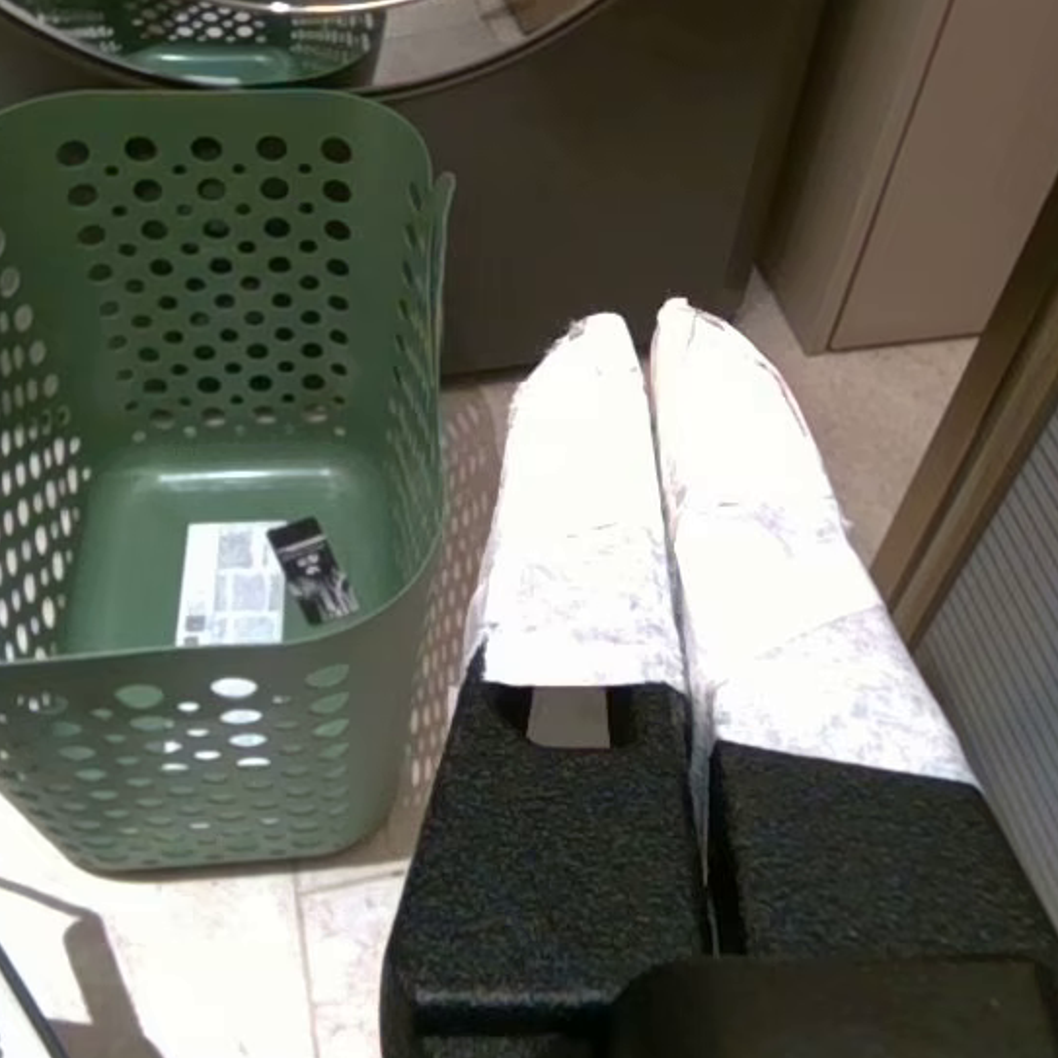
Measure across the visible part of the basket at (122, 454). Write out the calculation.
Physical size ≈ 44.2 cm
Edge pixels: (122, 92), (122, 871)
Size in the image = 871 − 92 = 779 px
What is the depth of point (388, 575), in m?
0.869
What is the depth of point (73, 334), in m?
0.815
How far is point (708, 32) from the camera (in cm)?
82.3
